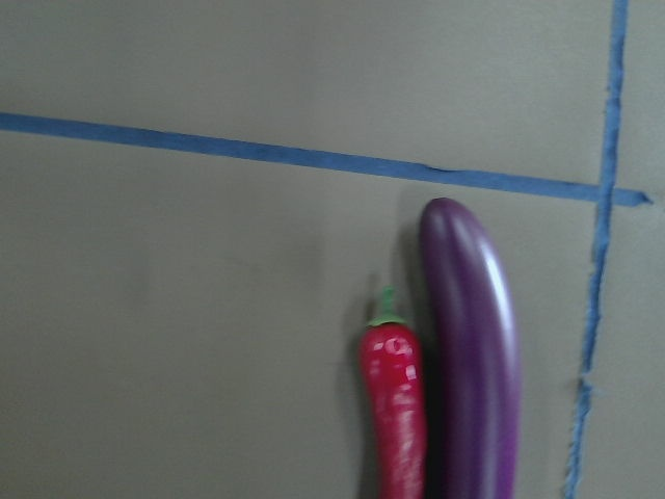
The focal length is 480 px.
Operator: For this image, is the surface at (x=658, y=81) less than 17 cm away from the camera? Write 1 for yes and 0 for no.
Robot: 0
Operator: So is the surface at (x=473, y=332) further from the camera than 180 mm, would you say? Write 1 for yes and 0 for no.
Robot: 1
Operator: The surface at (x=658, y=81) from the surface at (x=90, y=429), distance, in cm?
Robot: Around 39.0 cm, point to point.
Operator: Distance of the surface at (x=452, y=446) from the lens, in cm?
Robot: 24.9 cm, roughly.
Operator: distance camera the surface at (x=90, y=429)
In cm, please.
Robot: 26.8 cm or so.
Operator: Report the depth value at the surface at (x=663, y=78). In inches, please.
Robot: It's about 11.5 in away.
